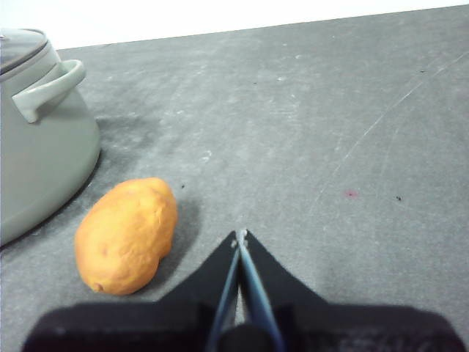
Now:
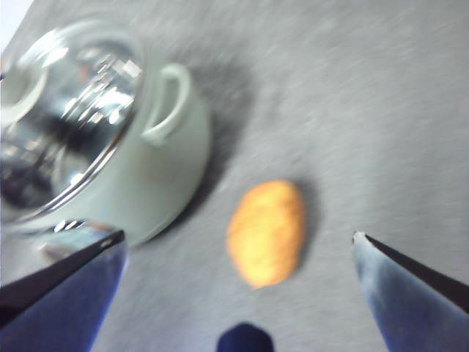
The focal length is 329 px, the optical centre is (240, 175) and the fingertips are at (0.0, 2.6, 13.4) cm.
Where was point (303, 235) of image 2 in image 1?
[172, 234]
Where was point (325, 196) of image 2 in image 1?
[204, 213]
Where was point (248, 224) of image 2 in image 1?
[109, 207]
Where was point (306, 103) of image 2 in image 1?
[202, 146]
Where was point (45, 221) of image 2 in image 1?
out of view
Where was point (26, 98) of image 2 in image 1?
out of view
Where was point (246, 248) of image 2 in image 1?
[97, 230]
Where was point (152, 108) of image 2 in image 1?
[37, 82]
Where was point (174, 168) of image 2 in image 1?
[50, 157]
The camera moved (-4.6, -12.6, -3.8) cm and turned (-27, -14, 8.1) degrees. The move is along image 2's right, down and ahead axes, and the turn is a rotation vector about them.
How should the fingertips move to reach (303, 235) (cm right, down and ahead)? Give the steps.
Match in image 1: (172, 234)
Lens distortion: small
Without the rotation = (172, 234) rotated by (27, 14, -8.1) degrees = (252, 79)
Parallax in y = 79 - 235 = -156 px
Pixels from centre = 79 - 175 = -96 px
Depth = (focal length * move down - pixels from centre * move ahead) / parallax = (329 * (-12.6) - (-96) * (-3.8)) / (-156) = (-4145.4 - 364.8) / (-156) = -4510.2 / (-156) = 28.9 cm
Right of the camera = (x - centre x) * depth / focal length = (303 - 240) * 28.9 / 329 = 5.5 cm
Down from the camera = (y - centre y) * depth / focal length = (235 - 175) * 28.9 / 329 = 5.3 cm
From the fingertips = (right, down, depth) - fingertips = (5.5, 5.3, 28.9) - (0.0, 2.6, 13.4) = (5.5, 2.7, 15.5) cm
Would the fingertips close on that exact spot? no
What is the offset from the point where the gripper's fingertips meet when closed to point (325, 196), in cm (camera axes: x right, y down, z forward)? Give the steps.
Match in image 1: (204, 213)
Lens distortion: small
Without the rotation = (204, 213) rotated by (27, 14, -8.1) degrees = (281, 51)
Parallax in y = 51 - 196 = -145 px
Pixels from centre = 51 - 175 = -124 px
Depth = (focal length * move down - pixels from centre * move ahead) / parallax = (329 * (-12.6) - (-124) * (-3.8)) / (-145) = (-4145.4 - 471.2) / (-145) = -4616.6 / (-145) = 31.8 cm
Right of the camera = (x - centre x) * depth / focal length = (325 - 240) * 31.8 / 329 = 8.2 cm
Down from the camera = (y - centre y) * depth / focal length = (196 - 175) * 31.8 / 329 = 2.0 cm
From the fingertips = (right, down, depth) - fingertips = (8.2, 2.0, 31.8) - (0.0, 2.6, 13.4) = (8.2, -0.6, 18.4) cm
Would the fingertips close on that exact spot? no
